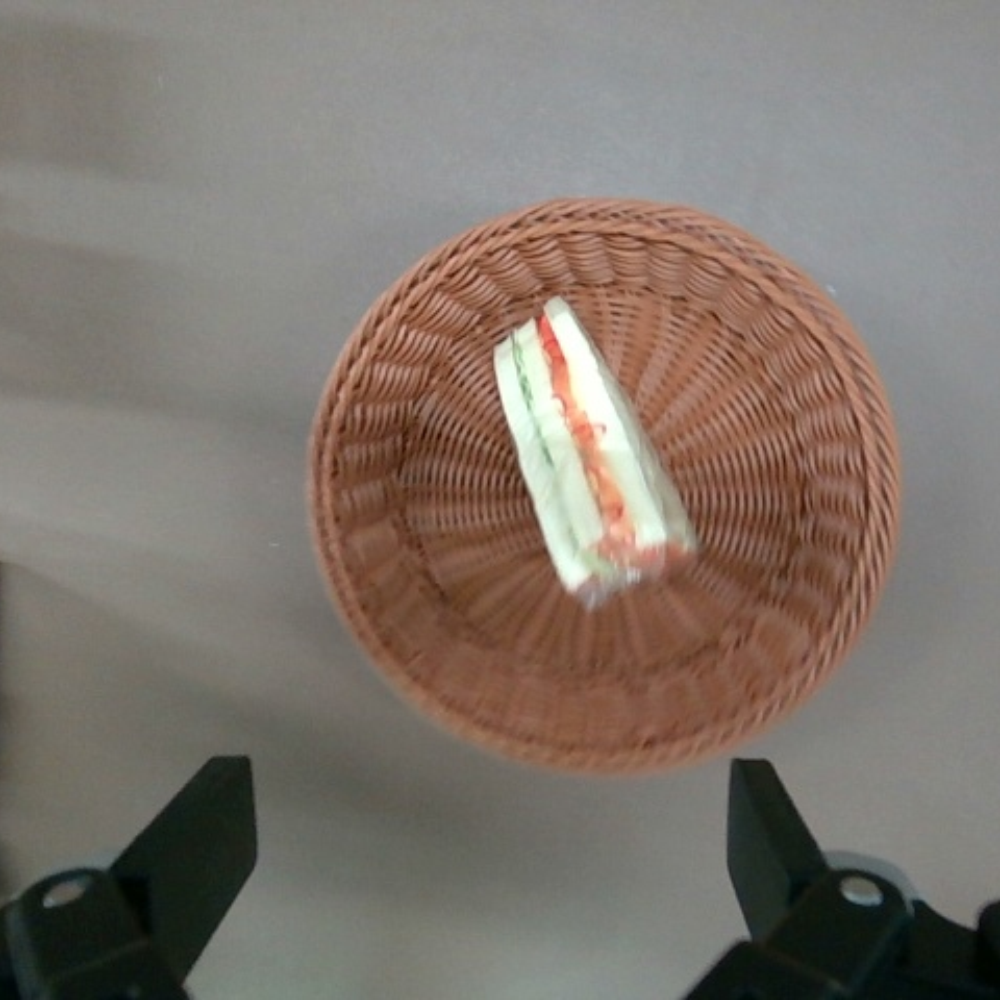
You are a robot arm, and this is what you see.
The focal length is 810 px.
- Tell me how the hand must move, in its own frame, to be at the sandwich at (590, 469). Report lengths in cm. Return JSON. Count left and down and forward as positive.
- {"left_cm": -2.7, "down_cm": -3.9, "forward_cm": 19.0}
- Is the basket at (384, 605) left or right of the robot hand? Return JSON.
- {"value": "left"}
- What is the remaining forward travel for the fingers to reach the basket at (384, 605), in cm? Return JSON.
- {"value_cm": 27.4}
